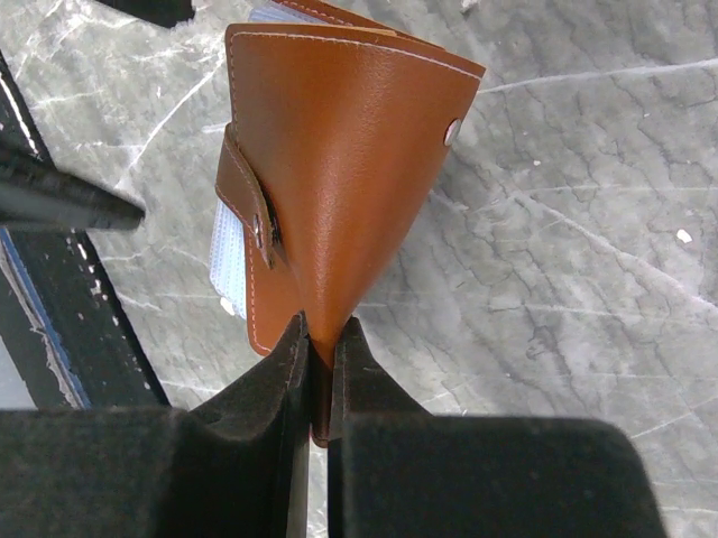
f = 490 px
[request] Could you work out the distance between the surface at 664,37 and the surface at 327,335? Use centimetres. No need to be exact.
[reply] Approx. 13 centimetres
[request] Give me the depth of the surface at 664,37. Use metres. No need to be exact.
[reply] Approx. 0.14 metres
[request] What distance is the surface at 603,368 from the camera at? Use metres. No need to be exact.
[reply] Approx. 0.17 metres
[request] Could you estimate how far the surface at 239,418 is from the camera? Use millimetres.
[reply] Approx. 74 millimetres
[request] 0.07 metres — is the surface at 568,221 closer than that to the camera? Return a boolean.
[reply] False
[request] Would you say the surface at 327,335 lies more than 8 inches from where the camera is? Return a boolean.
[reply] False
